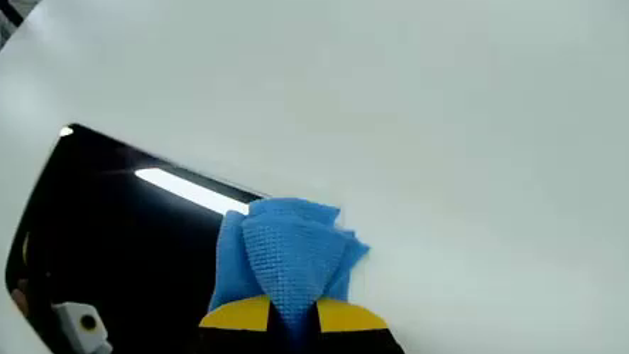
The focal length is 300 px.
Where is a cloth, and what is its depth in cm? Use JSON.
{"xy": [281, 250], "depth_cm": 10.5}
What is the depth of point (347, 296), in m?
0.114
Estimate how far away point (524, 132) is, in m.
0.137
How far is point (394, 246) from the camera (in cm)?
13.1
